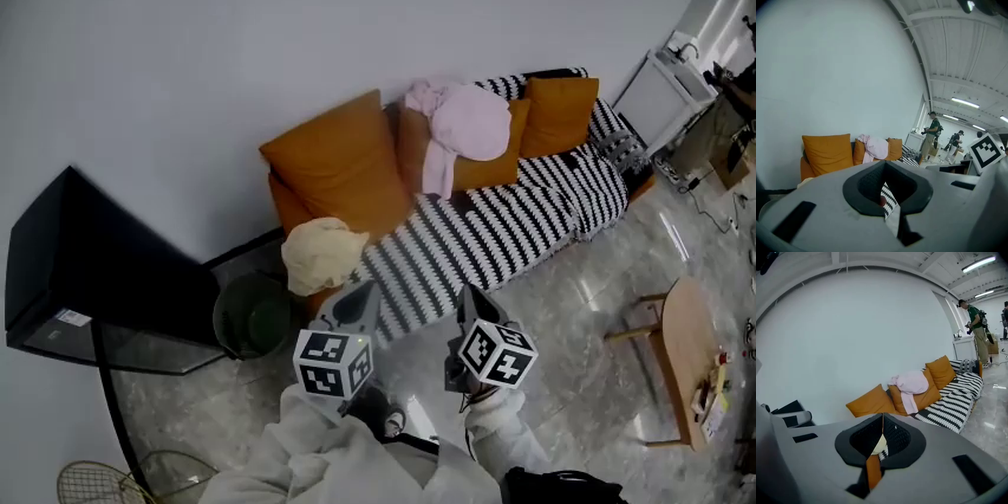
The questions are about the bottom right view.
### What's the camera's distance to the pink garment located at (911, 385)?
[A] 1.10 m
[B] 1.89 m
[C] 0.64 m
C

### What's the camera's distance to pixel (850, 393)?
[A] 0.42 m
[B] 0.73 m
B

### What's the camera's distance to pixel (935, 347)?
[A] 1.07 m
[B] 1.66 m
A

### What's the camera's distance to pixel (922, 384)?
[A] 1.19 m
[B] 2.18 m
[C] 0.35 m
[D] 0.65 m
D

